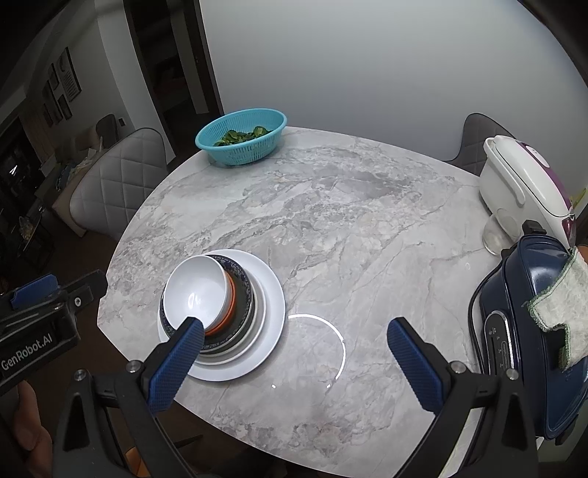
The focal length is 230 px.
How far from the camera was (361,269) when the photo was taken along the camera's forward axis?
376 mm

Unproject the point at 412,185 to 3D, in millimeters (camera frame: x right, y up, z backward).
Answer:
(293, 173, -487)

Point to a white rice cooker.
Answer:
[521, 187]

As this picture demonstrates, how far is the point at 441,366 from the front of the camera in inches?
2.60

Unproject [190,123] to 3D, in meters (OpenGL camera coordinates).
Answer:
(-1.473, 1.847, -2.527)

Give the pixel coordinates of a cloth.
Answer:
(571, 305)

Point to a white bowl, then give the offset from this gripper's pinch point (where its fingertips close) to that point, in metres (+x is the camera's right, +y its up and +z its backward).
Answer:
[194,290], offset (-0.151, -0.016, -0.181)

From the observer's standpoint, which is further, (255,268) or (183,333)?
(255,268)

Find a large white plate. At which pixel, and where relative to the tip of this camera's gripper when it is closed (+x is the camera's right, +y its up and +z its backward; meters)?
(272, 324), offset (-0.034, -0.065, -0.190)

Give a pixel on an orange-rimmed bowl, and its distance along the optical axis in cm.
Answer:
[232,306], 27.9 cm

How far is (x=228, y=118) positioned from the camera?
0.601 m

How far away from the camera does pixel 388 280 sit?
0.360 m

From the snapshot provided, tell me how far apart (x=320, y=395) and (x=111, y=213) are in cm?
84.9

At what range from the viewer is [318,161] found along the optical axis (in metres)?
0.553

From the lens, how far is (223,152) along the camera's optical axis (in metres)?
0.492

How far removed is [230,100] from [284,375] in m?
1.370

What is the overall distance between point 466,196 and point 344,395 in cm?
56.8

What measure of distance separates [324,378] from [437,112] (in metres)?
1.109

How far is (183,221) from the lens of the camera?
0.472 metres

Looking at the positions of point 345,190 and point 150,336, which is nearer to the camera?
point 150,336

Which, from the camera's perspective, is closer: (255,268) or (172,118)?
(255,268)

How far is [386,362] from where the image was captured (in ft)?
0.947
